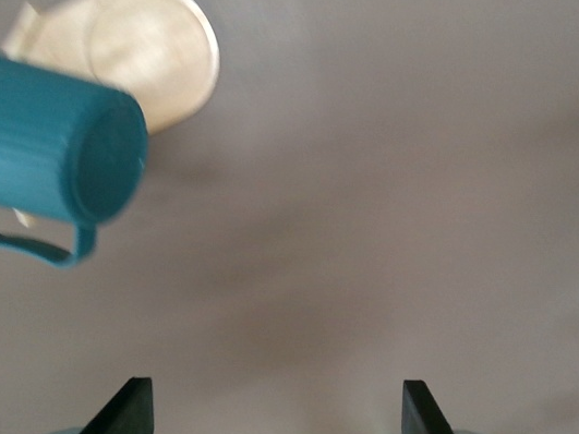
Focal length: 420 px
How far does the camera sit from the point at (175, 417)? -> 0.562 metres.
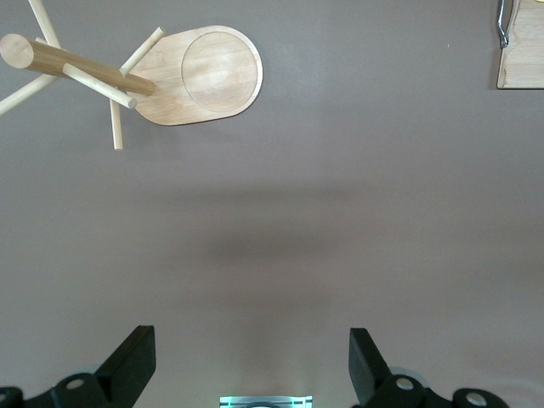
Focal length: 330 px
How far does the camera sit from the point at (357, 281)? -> 0.620 metres.
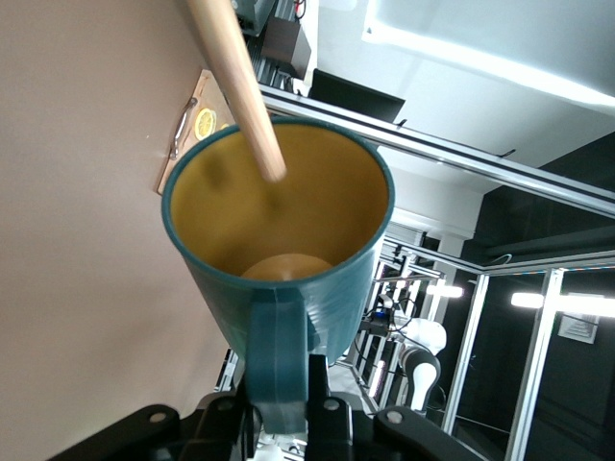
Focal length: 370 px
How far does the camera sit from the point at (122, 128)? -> 0.484 metres.
